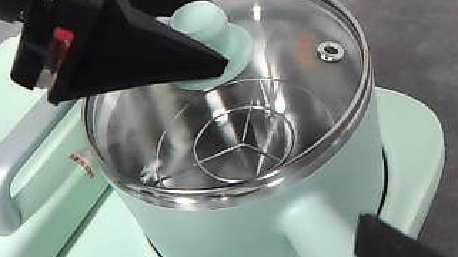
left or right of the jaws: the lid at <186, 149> Right.
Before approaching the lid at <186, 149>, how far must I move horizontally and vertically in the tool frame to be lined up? 1.0in right, 3.7in down.
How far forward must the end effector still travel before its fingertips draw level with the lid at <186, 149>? About 8.7in.
